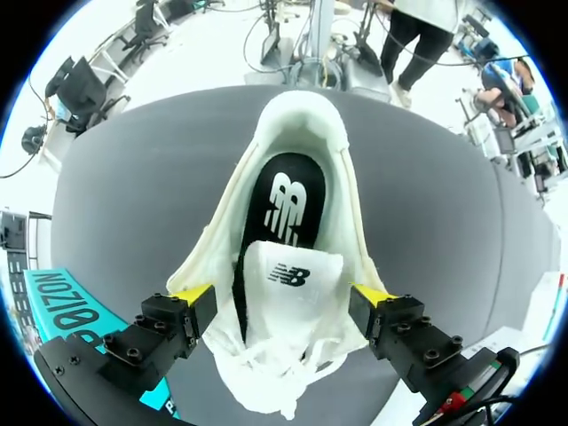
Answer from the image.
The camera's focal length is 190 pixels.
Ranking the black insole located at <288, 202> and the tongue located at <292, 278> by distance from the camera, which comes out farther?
I think the black insole.

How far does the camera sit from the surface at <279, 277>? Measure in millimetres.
Approximately 115 millimetres.

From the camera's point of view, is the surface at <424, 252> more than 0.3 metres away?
no

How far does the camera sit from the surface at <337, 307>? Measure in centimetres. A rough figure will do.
The surface at <337, 307> sits about 12 centimetres away.

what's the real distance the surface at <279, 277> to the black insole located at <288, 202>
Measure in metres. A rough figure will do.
Close to 0.06 metres.

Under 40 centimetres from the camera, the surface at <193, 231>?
yes

